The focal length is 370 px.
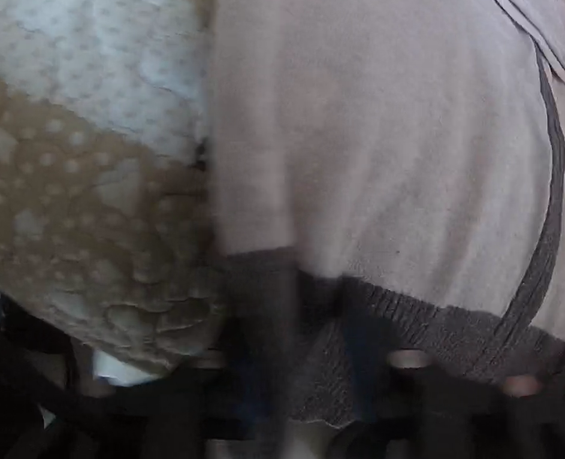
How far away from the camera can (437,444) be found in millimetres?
59

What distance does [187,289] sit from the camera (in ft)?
0.36

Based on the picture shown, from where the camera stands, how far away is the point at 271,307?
11.0 centimetres

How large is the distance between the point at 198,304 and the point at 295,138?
59 millimetres

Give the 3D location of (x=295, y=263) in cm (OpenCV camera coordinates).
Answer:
(0.4, 1.0, 11.1)

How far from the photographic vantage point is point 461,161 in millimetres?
136

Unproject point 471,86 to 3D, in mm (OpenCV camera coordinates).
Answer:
(86, -64, 143)

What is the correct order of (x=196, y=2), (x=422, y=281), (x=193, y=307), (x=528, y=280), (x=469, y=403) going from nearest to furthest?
(x=469, y=403)
(x=196, y=2)
(x=193, y=307)
(x=422, y=281)
(x=528, y=280)

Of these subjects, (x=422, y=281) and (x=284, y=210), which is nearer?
(x=284, y=210)

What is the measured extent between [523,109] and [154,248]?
0.646ft

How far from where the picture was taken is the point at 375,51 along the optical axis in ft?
0.37

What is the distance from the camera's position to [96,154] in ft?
0.30

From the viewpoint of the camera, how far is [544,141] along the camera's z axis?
0.17 m

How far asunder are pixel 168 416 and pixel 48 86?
0.09 meters

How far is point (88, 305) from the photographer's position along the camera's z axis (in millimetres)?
111

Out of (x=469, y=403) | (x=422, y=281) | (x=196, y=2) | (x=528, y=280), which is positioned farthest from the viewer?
(x=528, y=280)

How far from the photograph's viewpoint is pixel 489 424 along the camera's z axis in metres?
0.07

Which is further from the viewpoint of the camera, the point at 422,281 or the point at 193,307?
the point at 422,281

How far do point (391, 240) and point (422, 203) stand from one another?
0.062 feet

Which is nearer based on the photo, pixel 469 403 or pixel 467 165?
pixel 469 403

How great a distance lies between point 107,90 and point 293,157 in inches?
2.21

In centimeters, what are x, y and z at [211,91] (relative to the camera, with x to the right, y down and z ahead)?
(-1.9, -3.6, 9.2)

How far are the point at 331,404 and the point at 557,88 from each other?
0.28 meters
